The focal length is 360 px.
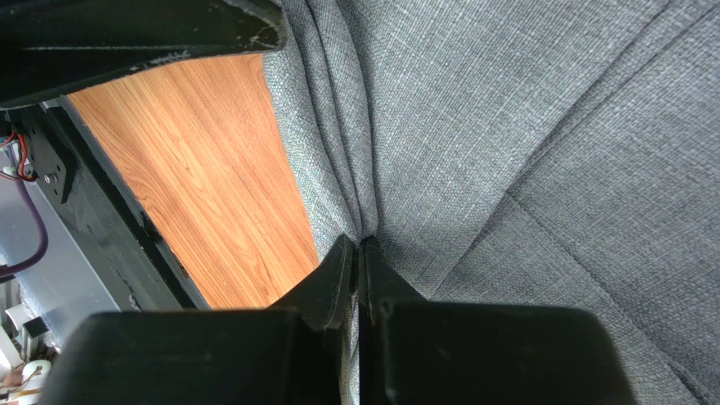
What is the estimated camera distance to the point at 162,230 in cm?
26.5

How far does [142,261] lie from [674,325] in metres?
0.34

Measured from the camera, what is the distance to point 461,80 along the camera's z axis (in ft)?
0.36

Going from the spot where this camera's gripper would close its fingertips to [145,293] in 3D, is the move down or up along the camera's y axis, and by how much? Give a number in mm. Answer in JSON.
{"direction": "down", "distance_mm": 65}

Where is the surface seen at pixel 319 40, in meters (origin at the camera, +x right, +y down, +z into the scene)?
(-0.012, -0.055, 0.123)

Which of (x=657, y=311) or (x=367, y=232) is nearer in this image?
(x=657, y=311)

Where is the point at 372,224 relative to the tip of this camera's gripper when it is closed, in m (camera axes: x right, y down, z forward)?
(0.007, -0.008, -0.012)

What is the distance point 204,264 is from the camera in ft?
0.81

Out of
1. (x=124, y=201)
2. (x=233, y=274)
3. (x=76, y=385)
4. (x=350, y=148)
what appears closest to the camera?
(x=76, y=385)

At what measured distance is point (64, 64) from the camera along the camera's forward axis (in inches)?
3.66

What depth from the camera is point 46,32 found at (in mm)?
88

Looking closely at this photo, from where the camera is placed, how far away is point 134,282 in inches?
12.80

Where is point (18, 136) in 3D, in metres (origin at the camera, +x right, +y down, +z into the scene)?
(-0.305, -0.058, 0.325)

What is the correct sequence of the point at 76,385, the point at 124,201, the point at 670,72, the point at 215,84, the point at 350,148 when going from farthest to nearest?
the point at 124,201, the point at 215,84, the point at 350,148, the point at 670,72, the point at 76,385

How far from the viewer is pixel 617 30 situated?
3.40 inches

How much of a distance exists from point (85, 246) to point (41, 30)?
344mm

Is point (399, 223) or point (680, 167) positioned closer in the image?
point (680, 167)

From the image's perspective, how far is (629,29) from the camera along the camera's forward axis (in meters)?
0.09

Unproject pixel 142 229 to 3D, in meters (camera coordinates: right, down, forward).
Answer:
(-0.177, 0.023, 0.299)

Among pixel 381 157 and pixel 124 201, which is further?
pixel 124 201

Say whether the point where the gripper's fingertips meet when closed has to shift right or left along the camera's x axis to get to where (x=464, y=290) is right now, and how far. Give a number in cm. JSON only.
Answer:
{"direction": "right", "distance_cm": 4.1}

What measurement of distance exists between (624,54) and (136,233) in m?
0.33

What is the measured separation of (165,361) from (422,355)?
0.074 feet

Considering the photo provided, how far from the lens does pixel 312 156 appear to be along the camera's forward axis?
0.13 meters

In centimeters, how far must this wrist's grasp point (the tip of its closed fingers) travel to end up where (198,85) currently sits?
11.7

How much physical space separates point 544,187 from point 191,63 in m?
0.17

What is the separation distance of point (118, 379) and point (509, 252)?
115 millimetres
